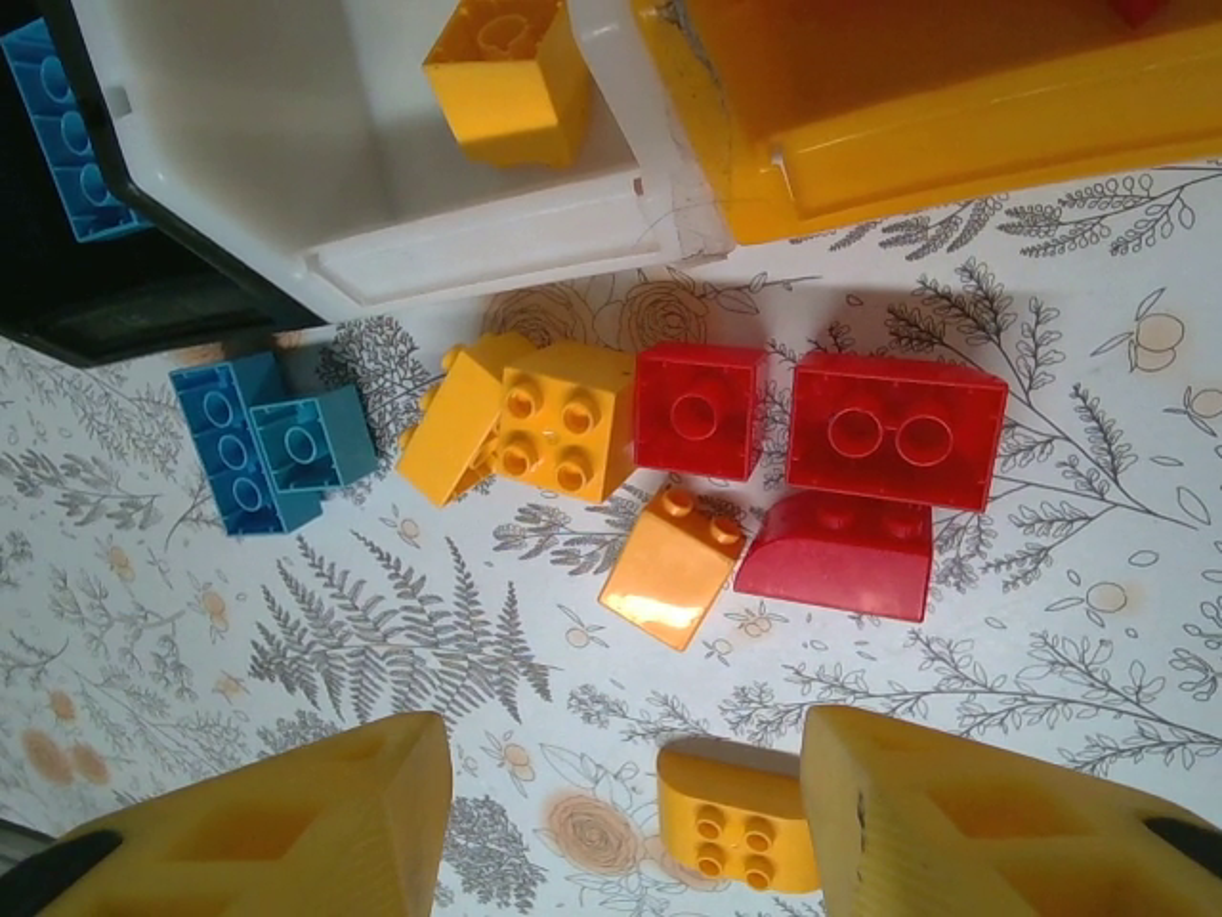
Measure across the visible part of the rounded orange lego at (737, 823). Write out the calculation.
Physical size ≈ 3.6 cm
Opposite edges: (725, 877), (750, 769)
Size in the image = sqrt((750 - 725)^2 + (877 - 769)^2) = 111 px
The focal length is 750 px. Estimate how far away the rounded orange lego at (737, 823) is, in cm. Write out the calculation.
Depth = focal length * physical size / size in the image = 750 * 3.6 / 111 = 24.3 cm
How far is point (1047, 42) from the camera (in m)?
0.158
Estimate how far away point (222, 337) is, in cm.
23.4
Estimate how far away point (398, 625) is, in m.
0.294
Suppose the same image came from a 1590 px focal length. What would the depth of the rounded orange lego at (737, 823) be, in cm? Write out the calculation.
Depth = focal length * physical size / size in the image = 1590 * 3.6 / 111 = 51.6 cm
